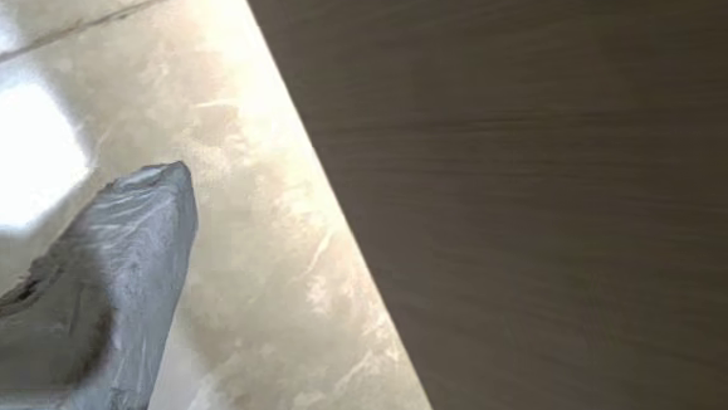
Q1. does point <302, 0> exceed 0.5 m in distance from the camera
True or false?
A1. false

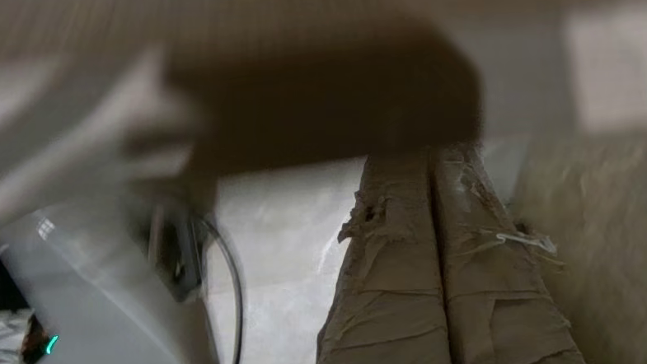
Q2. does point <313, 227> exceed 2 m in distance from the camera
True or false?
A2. false

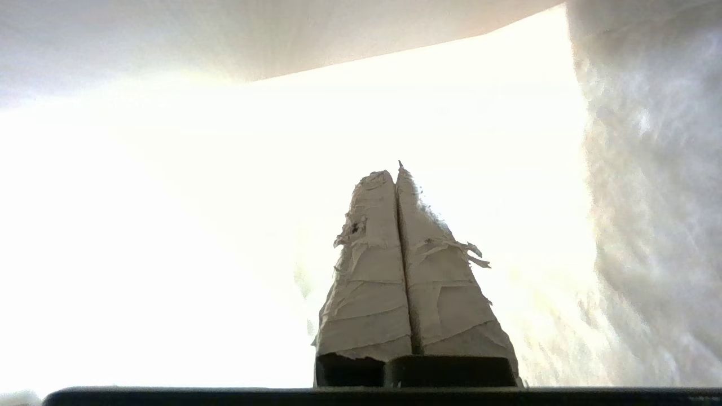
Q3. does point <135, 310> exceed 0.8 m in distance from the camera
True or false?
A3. false

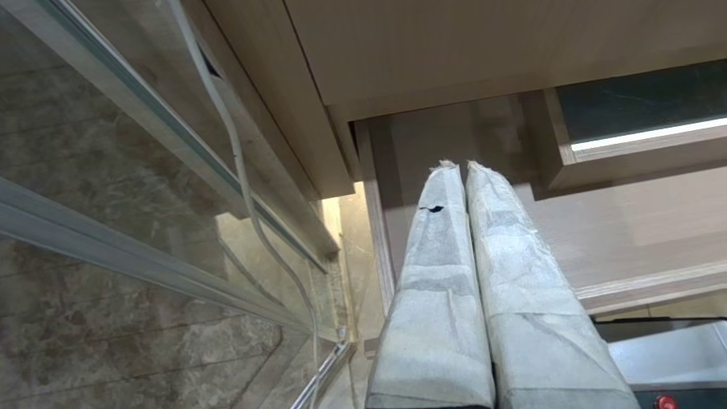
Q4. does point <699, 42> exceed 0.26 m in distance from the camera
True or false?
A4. true

